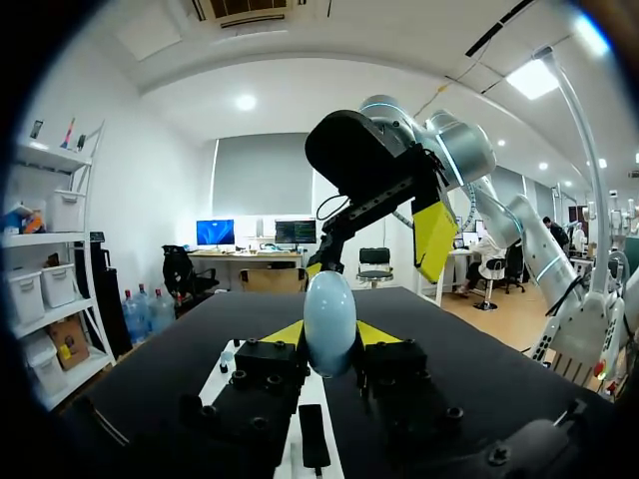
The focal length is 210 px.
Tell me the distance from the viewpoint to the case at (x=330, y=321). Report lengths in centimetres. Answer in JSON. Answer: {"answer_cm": 8.9}
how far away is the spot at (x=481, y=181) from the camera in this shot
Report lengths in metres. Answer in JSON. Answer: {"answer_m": 0.499}
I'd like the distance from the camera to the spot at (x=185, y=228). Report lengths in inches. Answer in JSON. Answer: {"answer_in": 97.7}
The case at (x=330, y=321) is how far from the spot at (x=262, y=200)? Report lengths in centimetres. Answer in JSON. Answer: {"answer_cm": 298.6}
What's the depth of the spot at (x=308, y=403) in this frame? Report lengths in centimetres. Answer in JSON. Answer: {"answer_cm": 19.0}
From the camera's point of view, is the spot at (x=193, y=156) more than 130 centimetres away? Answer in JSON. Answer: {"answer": true}
